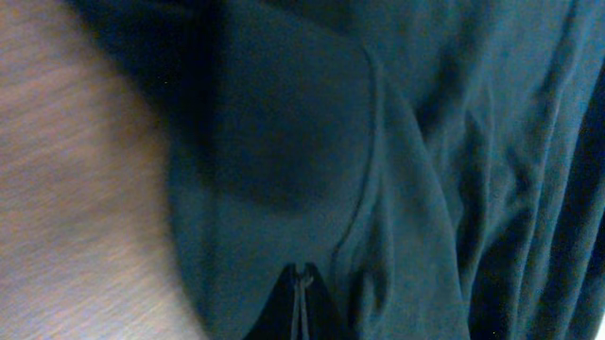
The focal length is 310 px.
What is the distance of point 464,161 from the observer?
0.606 feet

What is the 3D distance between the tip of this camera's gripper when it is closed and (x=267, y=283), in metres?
0.049

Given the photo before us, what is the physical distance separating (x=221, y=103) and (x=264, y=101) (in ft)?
0.058

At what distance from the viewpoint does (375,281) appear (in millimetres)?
155

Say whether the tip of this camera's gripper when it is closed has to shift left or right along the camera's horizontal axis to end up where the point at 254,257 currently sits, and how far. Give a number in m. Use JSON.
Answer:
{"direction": "left", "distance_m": 0.021}

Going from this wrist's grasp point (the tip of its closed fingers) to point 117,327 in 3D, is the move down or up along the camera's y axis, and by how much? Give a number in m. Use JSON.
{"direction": "down", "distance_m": 0.028}

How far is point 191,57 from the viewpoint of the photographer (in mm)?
121

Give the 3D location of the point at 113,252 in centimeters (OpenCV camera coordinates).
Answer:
(-7.3, 3.2, 11.8)

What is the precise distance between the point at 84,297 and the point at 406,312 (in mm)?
151

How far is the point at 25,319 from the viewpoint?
10.7 centimetres

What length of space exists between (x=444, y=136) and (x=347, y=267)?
93 millimetres

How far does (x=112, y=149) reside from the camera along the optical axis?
11.5 cm

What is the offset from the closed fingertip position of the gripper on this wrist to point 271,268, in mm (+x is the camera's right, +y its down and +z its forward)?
(-13, 11, 44)

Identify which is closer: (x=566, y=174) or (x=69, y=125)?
(x=69, y=125)

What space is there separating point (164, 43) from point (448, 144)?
0.504ft

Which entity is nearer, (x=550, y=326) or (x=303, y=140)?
(x=303, y=140)

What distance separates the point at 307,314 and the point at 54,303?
0.104m

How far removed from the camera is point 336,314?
63 mm

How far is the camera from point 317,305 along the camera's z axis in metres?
0.067

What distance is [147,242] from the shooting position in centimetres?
12.3

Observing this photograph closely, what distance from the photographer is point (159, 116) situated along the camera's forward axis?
12.1 centimetres

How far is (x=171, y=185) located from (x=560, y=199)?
0.917 feet

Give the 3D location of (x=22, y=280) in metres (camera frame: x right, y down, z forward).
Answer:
(-0.098, 0.039, 0.106)

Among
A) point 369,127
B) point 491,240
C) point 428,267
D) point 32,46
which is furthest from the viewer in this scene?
point 491,240

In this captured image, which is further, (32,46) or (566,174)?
(566,174)

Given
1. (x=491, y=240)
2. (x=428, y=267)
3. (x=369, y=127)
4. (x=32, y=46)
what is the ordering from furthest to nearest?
1. (x=491, y=240)
2. (x=428, y=267)
3. (x=369, y=127)
4. (x=32, y=46)

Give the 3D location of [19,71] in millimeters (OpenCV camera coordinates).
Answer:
(-96, -33, 102)
